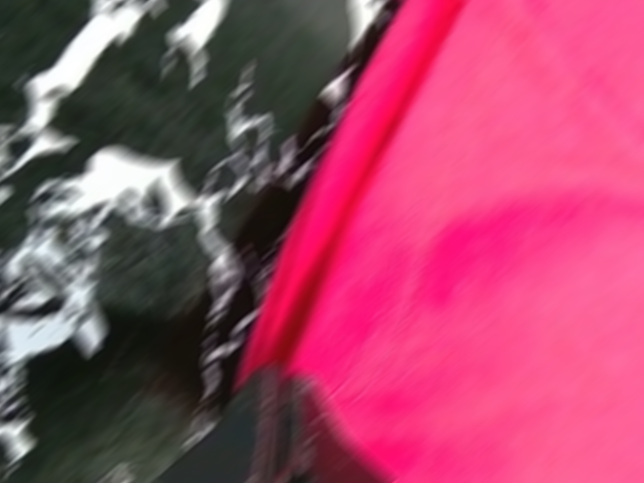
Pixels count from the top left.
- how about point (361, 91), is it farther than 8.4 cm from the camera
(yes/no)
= yes
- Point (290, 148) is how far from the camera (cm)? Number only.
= 18.1
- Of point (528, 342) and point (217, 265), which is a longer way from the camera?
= point (528, 342)
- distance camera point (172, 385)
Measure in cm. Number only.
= 16.7
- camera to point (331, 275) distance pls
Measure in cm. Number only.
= 18.1
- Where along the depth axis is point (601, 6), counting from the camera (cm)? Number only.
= 23.1
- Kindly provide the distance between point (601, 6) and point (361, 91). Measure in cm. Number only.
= 9.0
